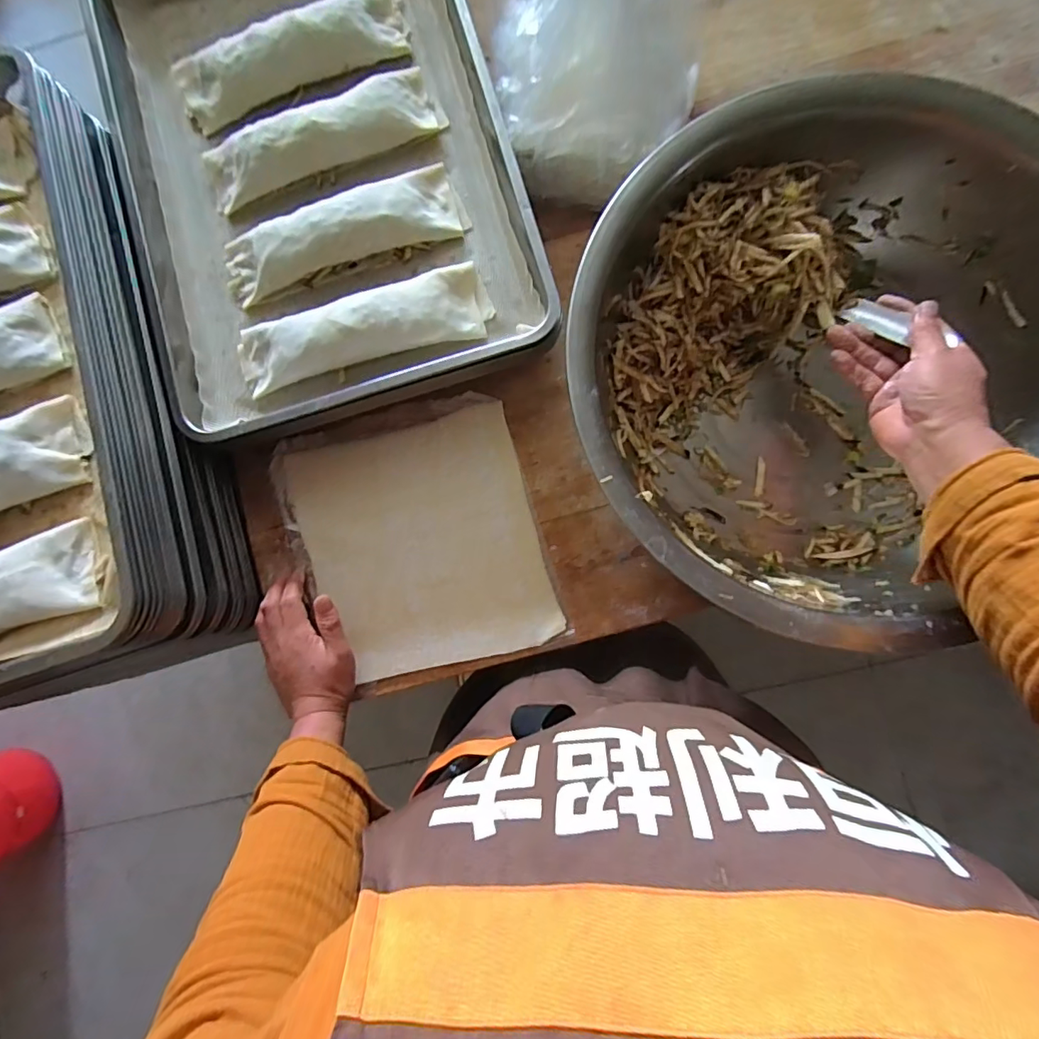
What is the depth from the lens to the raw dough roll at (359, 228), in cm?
54.4
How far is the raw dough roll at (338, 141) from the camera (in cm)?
55.6
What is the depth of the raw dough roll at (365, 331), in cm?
53.0
